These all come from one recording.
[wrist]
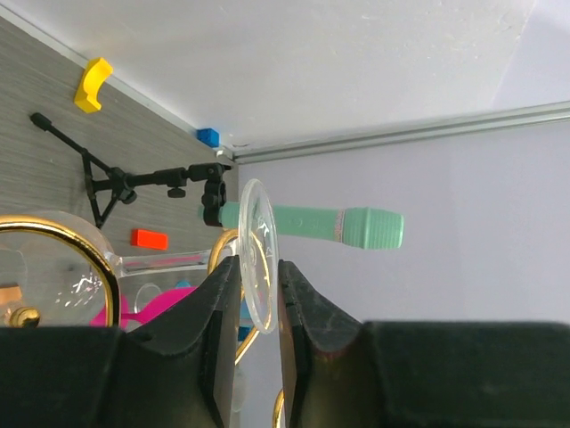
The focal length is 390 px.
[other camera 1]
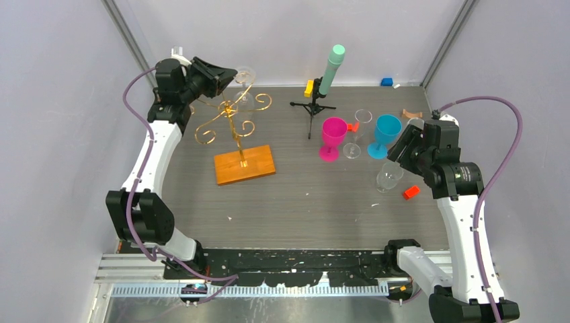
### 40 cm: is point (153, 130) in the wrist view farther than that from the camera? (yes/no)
yes

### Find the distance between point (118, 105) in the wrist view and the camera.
About 58.3 cm from the camera.

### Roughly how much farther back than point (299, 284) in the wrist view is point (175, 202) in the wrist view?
Depth difference is 60.2 cm.

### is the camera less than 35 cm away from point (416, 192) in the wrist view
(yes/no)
no

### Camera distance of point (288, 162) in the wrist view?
The depth is 98.3 cm.

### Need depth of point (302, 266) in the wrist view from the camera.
Roughly 93.1 cm.

